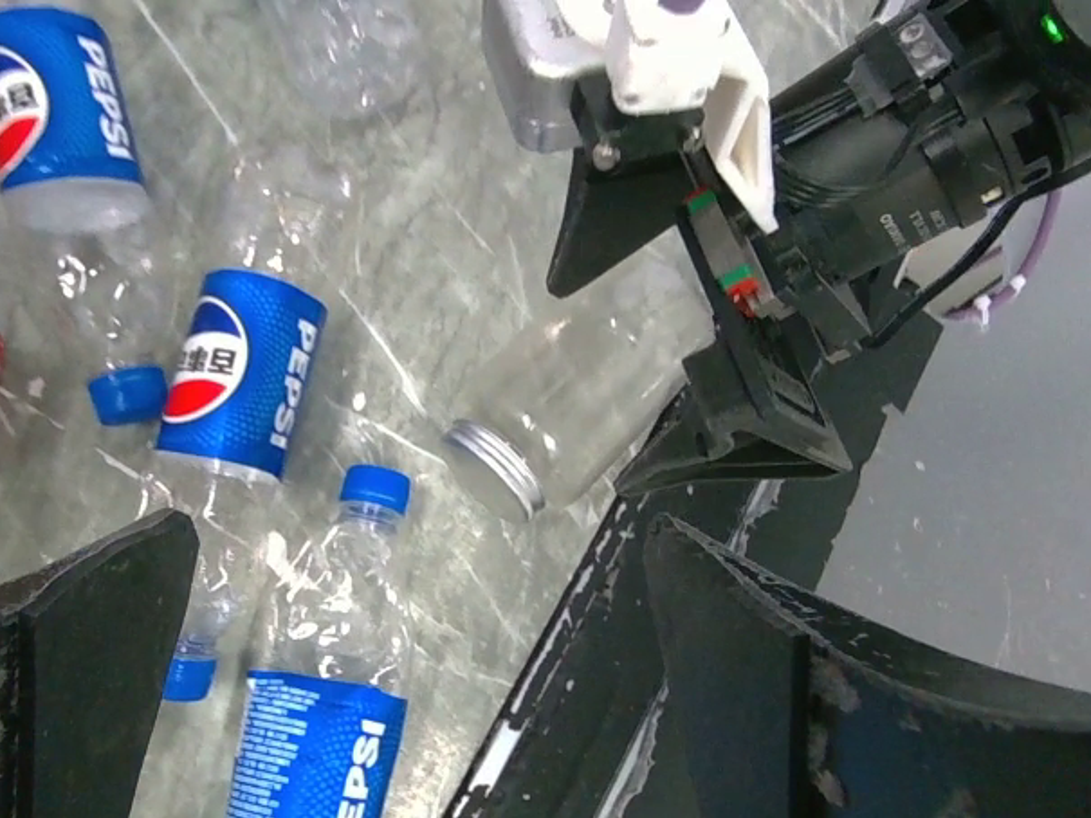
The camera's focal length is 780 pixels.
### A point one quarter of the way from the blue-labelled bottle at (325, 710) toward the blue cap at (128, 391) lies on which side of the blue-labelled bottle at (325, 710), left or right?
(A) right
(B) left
(B)

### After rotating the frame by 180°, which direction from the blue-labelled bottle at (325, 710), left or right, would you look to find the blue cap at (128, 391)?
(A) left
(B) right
(B)

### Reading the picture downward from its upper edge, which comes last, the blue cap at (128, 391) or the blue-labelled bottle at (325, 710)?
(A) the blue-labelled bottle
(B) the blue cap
(A)

